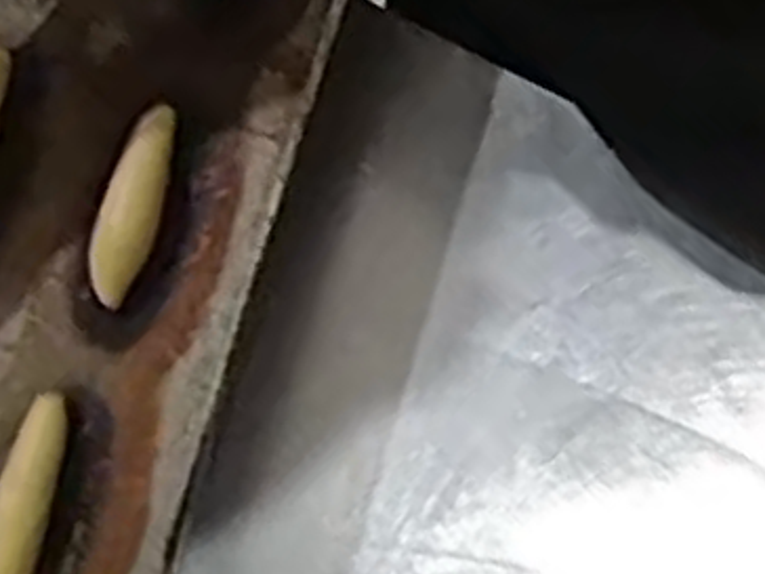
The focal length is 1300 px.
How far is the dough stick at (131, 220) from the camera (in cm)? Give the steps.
Edges: (167, 104), (97, 304)
Actual span ≈ 7.2 cm
Span in the image = √((167 − 97)² + (304 − 104)²) = 212 px
Distance from the camera = focal length × actual span ÷ span in the image = 1300 × 7.2 ÷ 212 = 44.2 cm
